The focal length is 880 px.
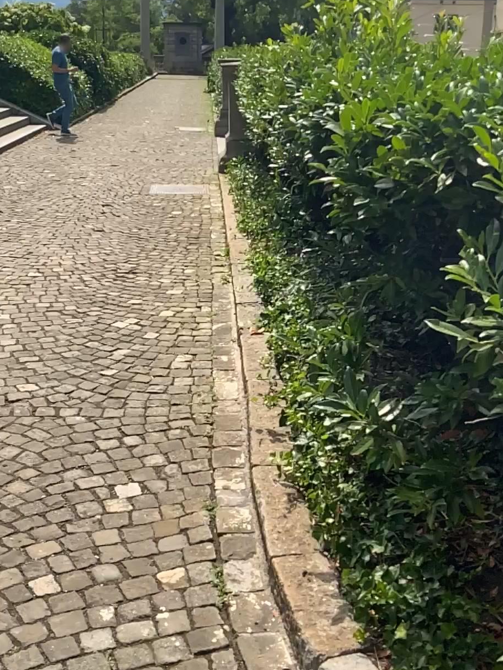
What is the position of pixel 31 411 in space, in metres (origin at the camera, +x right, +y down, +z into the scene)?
(-0.95, 0.33, 3.79)

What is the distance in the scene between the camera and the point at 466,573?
91.4 inches

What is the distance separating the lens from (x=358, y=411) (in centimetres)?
260

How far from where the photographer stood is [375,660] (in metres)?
2.13

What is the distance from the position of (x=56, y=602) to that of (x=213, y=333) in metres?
2.37

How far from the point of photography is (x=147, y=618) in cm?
243

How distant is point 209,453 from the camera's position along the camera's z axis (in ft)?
11.3

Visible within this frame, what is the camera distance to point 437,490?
92.5 inches

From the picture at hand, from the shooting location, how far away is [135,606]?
2489 mm

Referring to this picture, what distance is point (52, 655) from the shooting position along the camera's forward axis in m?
2.28

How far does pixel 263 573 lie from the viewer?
8.55 feet

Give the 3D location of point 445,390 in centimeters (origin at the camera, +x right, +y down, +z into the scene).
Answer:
(52, 15, 235)

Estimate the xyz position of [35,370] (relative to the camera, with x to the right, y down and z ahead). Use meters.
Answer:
(-1.04, 0.17, 4.22)
